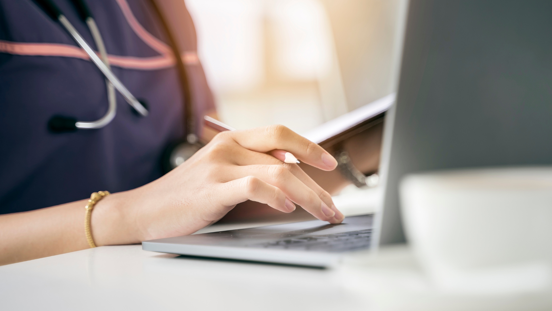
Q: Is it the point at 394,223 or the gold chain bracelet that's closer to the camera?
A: point at 394,223
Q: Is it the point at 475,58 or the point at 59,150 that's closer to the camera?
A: point at 475,58
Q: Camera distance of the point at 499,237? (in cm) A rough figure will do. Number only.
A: 9
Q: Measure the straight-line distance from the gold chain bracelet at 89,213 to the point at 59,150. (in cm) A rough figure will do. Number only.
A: 16
